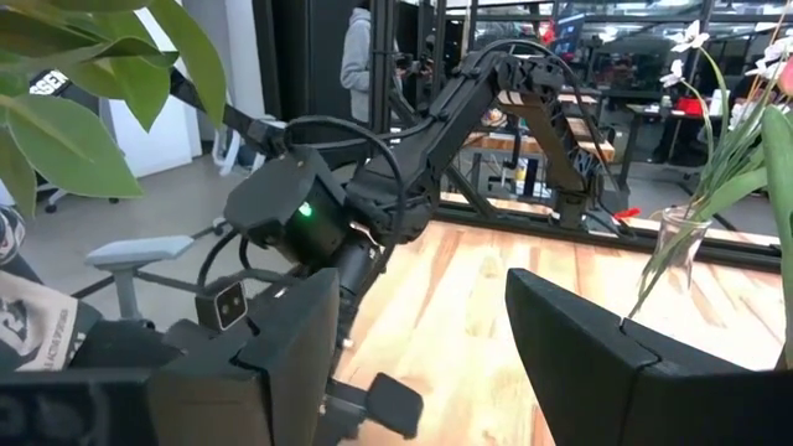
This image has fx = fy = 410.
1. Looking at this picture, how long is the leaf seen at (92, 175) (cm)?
around 2.6 cm
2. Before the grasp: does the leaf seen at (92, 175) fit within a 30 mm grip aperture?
Yep.
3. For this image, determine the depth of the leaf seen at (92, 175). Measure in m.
Estimated at 0.089 m.
